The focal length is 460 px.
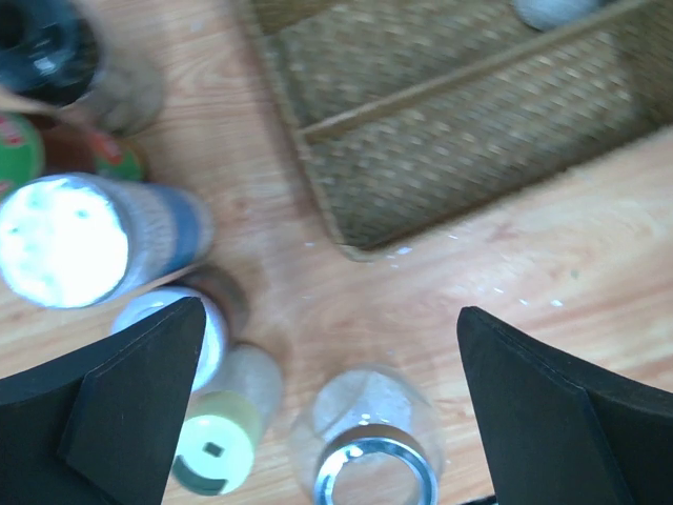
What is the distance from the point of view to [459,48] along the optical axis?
32.7cm

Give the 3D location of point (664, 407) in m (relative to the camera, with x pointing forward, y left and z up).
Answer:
(0.069, -0.050, -0.024)

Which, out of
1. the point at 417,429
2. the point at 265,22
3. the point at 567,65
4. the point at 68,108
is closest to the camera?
the point at 68,108

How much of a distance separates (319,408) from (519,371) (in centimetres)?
24.4

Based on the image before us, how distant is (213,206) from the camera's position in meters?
0.334

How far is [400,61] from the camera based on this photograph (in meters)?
0.326

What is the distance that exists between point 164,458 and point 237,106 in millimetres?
265

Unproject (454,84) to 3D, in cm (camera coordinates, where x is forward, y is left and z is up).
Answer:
(30.6, -7.9, 11.2)

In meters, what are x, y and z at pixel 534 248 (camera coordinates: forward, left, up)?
(0.343, -0.149, 0.003)

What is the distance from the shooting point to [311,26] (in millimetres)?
322

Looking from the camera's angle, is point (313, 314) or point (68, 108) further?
point (313, 314)

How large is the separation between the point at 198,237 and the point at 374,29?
19.2 centimetres

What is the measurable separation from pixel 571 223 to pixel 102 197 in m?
0.315

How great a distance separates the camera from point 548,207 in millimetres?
341

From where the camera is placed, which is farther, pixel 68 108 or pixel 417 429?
pixel 417 429

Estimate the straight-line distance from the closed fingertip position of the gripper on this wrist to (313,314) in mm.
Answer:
197

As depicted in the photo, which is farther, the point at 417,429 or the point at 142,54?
the point at 142,54

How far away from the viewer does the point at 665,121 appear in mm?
321

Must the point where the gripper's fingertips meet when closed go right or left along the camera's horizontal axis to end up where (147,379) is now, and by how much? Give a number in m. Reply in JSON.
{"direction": "left", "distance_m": 0.043}

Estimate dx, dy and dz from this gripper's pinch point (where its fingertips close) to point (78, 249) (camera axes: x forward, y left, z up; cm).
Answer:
(3.6, 10.4, 2.1)

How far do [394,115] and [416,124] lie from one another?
0.69 inches

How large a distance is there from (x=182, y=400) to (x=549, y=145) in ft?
1.024

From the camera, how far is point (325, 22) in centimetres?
32.3

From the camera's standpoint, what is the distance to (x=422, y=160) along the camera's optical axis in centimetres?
33.4

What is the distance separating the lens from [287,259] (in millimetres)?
339

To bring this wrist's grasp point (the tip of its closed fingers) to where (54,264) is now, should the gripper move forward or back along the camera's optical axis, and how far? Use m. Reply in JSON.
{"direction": "forward", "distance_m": 0.037}

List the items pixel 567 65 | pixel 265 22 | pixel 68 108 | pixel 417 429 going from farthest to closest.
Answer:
pixel 567 65
pixel 265 22
pixel 417 429
pixel 68 108
